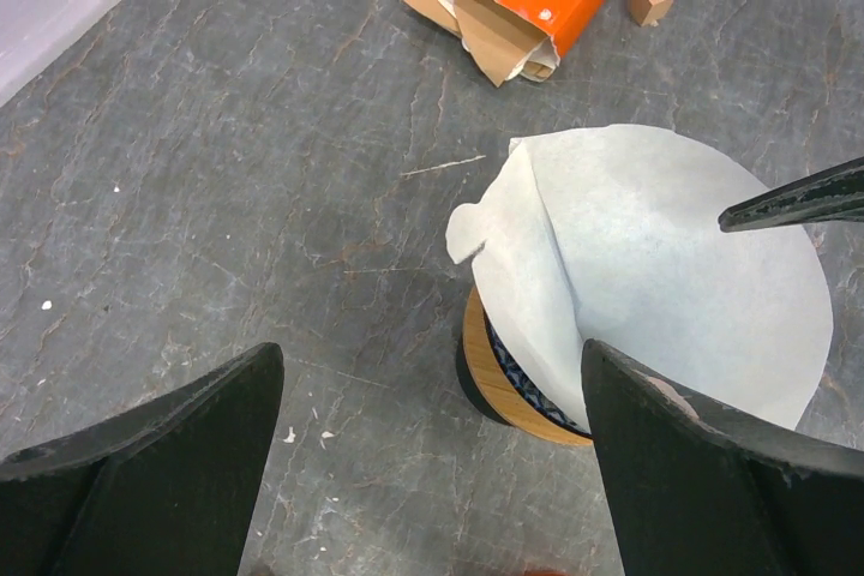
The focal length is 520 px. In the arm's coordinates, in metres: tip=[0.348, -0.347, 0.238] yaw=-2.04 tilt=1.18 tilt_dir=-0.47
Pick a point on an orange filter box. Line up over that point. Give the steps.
Orange filter box: pixel (519, 35)
Going straight down, the gripper lands at: (430, 410)
Error right in the image ≈ 0.067 m
Error up in the image ≈ 0.275 m
Image right, in the arm's axes = (cos(yaw), sin(yaw)) = (cos(-2.04), sin(-2.04)) = (-0.452, -0.892)
Image up, in the arm's axes = (-sin(yaw), cos(yaw)) = (0.892, -0.452)
Move = error right × image right + error up × image up = 0.067 × (-0.452, -0.892) + 0.275 × (0.892, -0.452) = (0.215, -0.184) m
Goal = tip + move = (0.348, -0.347) + (0.215, -0.184) = (0.563, -0.531) m
Length of the move = √(0.215² + (-0.184)²) = 0.283 m
Lined up to begin with (within 0.02 m)? 0.283 ≥ 0.02, so no
